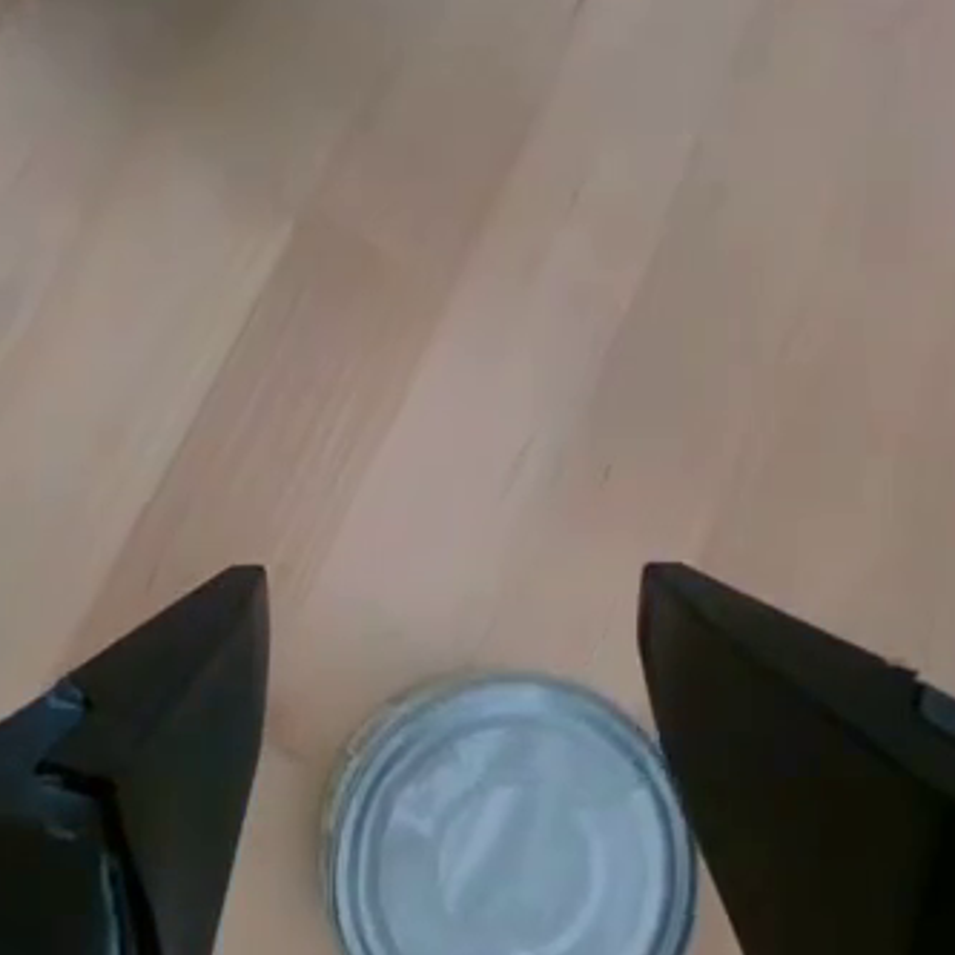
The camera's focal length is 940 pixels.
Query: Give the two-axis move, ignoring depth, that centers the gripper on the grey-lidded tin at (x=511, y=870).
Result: right 1.0 inches; down 4.2 inches
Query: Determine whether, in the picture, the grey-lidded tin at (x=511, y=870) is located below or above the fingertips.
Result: below
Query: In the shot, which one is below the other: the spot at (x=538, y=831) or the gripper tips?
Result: the spot at (x=538, y=831)
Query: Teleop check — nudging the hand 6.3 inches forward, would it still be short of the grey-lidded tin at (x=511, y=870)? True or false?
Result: false
